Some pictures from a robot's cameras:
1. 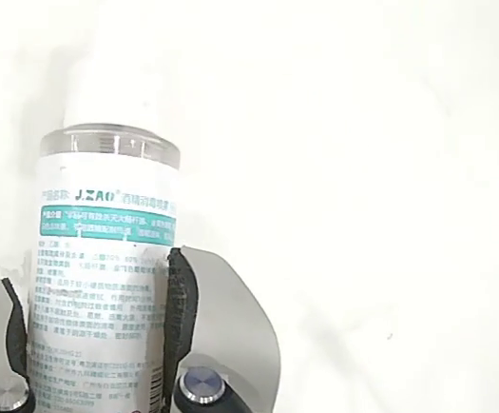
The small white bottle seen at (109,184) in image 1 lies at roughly 0.111 meters from the camera.
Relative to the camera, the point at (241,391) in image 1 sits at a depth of 0.089 meters.
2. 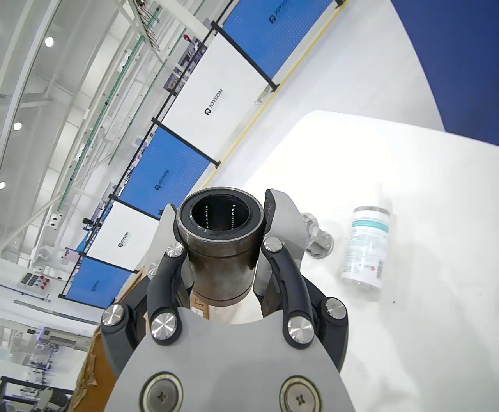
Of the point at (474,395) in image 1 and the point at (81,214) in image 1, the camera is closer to the point at (81,214) in image 1.
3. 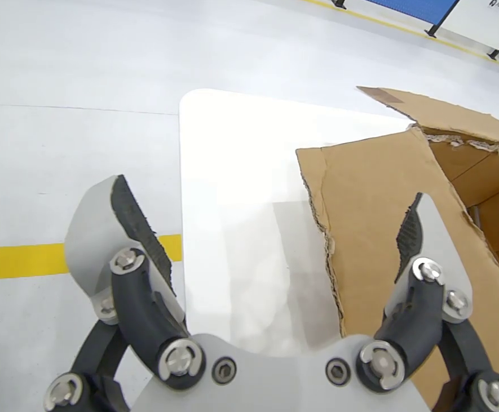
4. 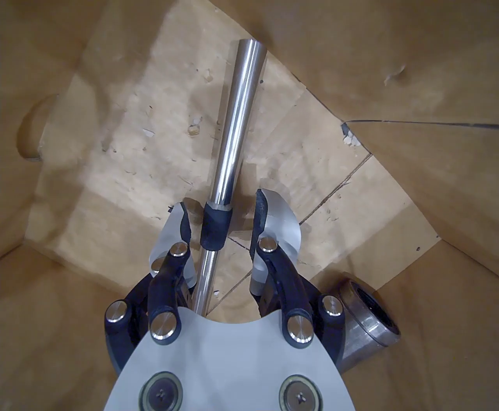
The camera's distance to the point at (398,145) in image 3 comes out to 0.223 meters.
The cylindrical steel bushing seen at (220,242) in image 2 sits 0.089 meters from the camera.
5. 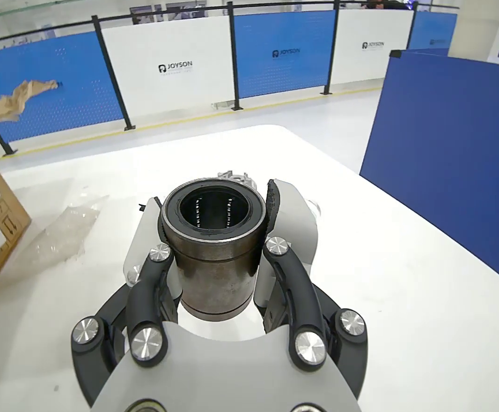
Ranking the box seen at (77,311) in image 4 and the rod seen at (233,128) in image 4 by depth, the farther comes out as the box.
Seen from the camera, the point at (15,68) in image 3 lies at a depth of 1.148 meters.
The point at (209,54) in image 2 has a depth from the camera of 2.358 meters.
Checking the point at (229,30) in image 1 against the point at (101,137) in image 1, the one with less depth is the point at (101,137) in image 1.
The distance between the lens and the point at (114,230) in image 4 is 0.143 meters.
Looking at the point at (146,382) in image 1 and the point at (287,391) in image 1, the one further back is the point at (287,391) in image 1.
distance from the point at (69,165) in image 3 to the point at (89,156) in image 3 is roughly 0.074 meters
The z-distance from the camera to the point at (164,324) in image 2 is 0.057 meters.
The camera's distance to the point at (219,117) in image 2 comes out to 2.733 meters.
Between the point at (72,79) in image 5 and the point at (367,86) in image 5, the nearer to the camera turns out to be the point at (72,79) in image 5.
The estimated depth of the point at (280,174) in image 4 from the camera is 0.127 meters.
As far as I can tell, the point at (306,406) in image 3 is 0.055 meters from the camera.
